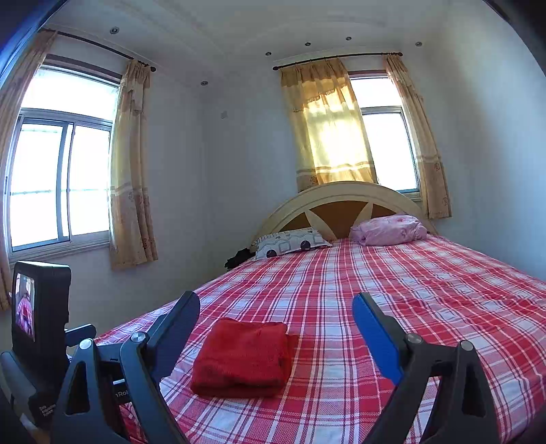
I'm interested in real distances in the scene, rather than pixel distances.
direct distance the spot at <288, 161>–the spot at <410, 81>: 1.73 m
farther of the spot at <145, 267> and the spot at <312, 308>: The spot at <145, 267>
Euclidean the spot at <385, 188>–the spot at <235, 58>: 2.37 m
the spot at <385, 188> observed depth: 1.75 m
